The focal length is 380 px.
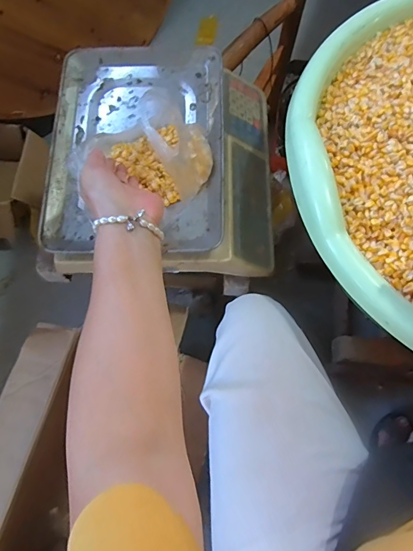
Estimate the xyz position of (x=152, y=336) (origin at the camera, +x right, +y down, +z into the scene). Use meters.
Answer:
(-0.044, 0.050, 0.313)

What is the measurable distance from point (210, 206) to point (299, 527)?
36.7cm

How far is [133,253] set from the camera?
335mm

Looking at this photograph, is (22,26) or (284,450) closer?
(284,450)

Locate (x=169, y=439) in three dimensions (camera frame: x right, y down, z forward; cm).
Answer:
(-2.6, 11.9, 28.2)

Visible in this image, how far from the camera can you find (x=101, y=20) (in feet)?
3.364

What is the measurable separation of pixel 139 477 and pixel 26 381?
0.412 meters

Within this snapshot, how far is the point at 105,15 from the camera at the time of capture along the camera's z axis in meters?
1.031

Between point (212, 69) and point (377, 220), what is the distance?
1.126 feet

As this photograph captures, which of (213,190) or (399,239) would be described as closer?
(399,239)

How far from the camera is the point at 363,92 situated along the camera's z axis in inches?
18.43

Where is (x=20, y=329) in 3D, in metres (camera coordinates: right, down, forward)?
(-0.459, 0.132, 0.967)

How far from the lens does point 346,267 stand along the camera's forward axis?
1.259 ft

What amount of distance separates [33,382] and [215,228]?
0.367 m

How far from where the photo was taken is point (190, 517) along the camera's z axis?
0.263 meters

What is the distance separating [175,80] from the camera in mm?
569

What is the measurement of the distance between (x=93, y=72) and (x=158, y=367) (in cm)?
48.0

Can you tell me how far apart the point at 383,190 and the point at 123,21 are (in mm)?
1028

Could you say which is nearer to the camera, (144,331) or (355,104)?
(144,331)

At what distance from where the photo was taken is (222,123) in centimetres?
56.8

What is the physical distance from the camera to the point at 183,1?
4.119 feet

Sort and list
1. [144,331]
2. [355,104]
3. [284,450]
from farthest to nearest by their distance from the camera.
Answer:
[355,104]
[284,450]
[144,331]

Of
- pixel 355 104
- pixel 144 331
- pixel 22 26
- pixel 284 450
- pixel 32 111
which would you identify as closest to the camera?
pixel 144 331
